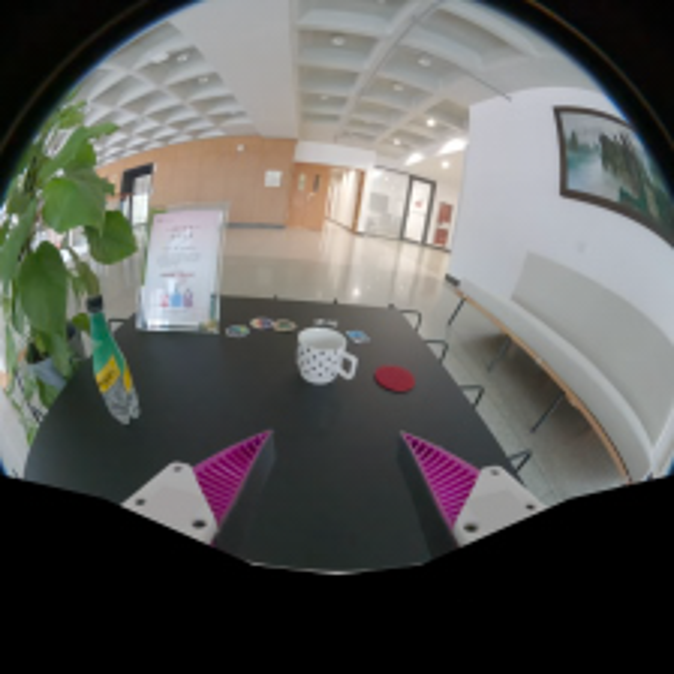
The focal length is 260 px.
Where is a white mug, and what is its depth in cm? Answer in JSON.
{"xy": [323, 356], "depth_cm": 46.3}
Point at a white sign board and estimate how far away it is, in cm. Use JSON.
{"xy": [185, 272], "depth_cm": 56.8}
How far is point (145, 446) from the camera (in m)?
0.280
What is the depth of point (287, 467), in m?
0.318
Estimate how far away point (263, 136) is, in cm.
561.0
